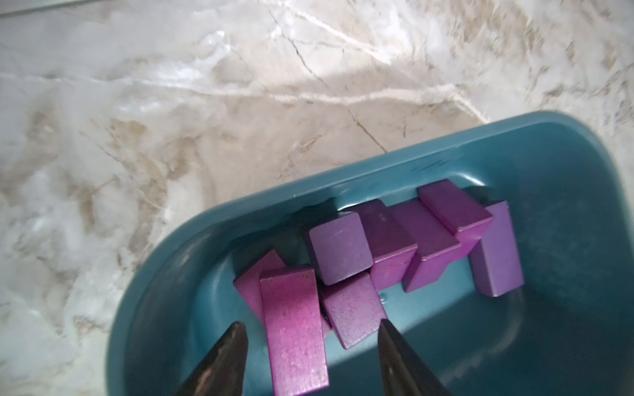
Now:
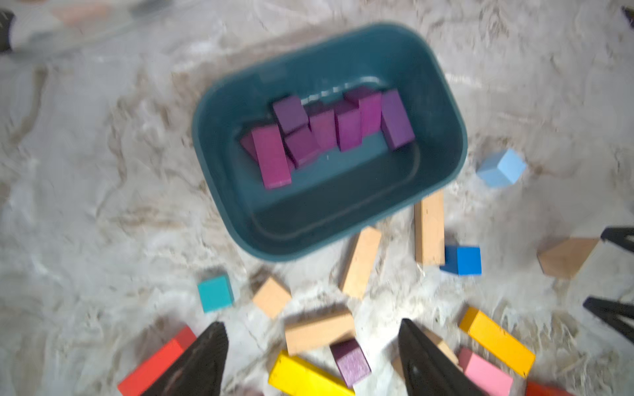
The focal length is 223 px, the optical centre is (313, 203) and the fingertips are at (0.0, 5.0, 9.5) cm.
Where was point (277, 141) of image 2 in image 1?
[311, 307]
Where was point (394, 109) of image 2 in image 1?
[501, 237]
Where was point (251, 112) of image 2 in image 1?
[261, 220]
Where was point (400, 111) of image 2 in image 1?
[509, 239]
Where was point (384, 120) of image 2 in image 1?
[481, 250]
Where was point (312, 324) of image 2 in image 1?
out of view
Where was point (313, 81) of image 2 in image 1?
[378, 182]
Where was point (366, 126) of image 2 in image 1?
[453, 258]
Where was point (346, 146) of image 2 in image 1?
[417, 288]
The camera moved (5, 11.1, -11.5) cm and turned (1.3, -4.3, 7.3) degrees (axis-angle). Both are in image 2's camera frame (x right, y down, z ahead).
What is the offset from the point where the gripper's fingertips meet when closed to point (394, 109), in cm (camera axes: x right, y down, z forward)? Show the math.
In image 1: (501, 237)
Lens distortion: small
Without the rotation = (501, 237) rotated by (-1.3, 4.3, -7.3) degrees = (536, 218)
Shift in x = 536 − 394 = 142 px
Pixels from centre = 536 − 313 = 223 px
Depth = (focal length × move right − pixels from centre × move ahead) ÷ shift = (223 × 5 − 223 × (-11.5)) ÷ 142 = (1115 − (-2564.5)) ÷ 142 = 3679.5 ÷ 142 = 25.9 cm
Right of the camera ≈ 9.4 cm
Down from the camera ≈ -10.3 cm
Offset = (right, down, depth) − fingertips = (9.4, -10.3, 25.9) − (0.0, 5.0, 9.5) = (9.4, -15.3, 16.4) cm
Between the fingers? no
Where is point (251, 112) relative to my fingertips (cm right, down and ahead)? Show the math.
In image 1: (261, 220)
Lens distortion: small
Without the rotation = (261, 220) rotated by (-1.3, 4.3, -7.3) degrees = (281, 230)
Shift in y = 230 − 112 = 118 px
Pixels from centre = 230 − 203 = 27 px
Depth = (focal length × move down − pixels from centre × move ahead) ÷ shift = (223 × 11.1 − 27 × (-11.5)) ÷ 118 = (2475.3 − (-310.5)) ÷ 118 = 2785.8 ÷ 118 = 23.6 cm
Right of the camera ≈ -6.6 cm
Down from the camera ≈ -9.1 cm
Offset = (right, down, depth) − fingertips = (-6.6, -9.1, 23.6) − (0.0, 5.0, 9.5) = (-6.6, -14.1, 14.1) cm
Between the fingers? no
